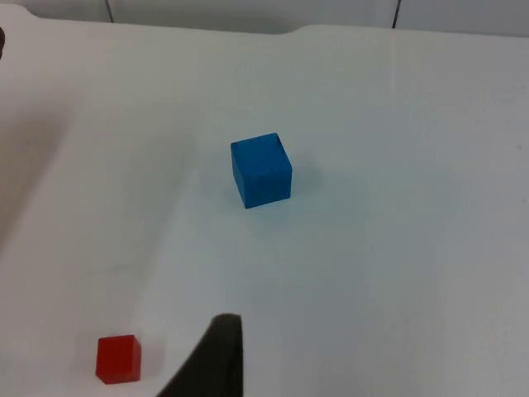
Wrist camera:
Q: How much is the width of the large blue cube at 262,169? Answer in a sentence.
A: Measured across, the large blue cube at 262,169 comes to 60 mm.
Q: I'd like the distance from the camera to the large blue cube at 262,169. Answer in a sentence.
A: Along the camera's viewing axis, the large blue cube at 262,169 is 480 mm out.
